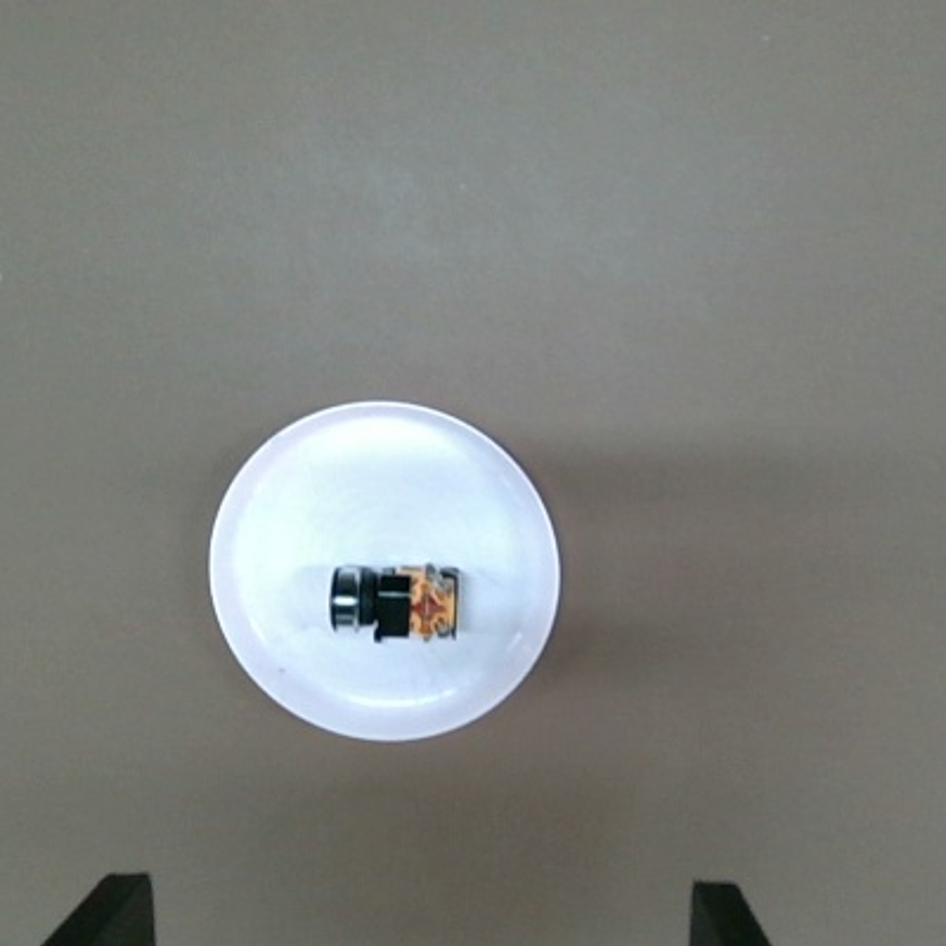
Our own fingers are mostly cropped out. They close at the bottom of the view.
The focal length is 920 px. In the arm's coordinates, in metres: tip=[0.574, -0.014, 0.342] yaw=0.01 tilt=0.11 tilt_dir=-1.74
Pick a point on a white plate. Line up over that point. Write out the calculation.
White plate: at (367, 483)
Spot straight below the gripper: (476, 541)
Offset right in the image ~ -0.058 m
Offset up in the image ~ 0.032 m
Image right, in the arm's axes = (cos(yaw), sin(yaw)) = (cos(0.01), sin(0.01)) = (1.000, 0.010)
Image up, in the arm's axes = (-sin(yaw), cos(yaw)) = (-0.010, 1.000)
Move = offset right * image right + offset up * image up = -0.058 * (1.000, 0.010) + 0.032 * (-0.010, 1.000) = (-0.058, 0.031) m
New position = tip + move = (0.574, -0.014) + (-0.058, 0.031) = (0.516, 0.017) m
Distance to move = sqrt((-0.058)**2 + 0.031**2) = 0.066 m
Lined up before the move (within 0.02 m)? 0.066 >= 0.02, so no
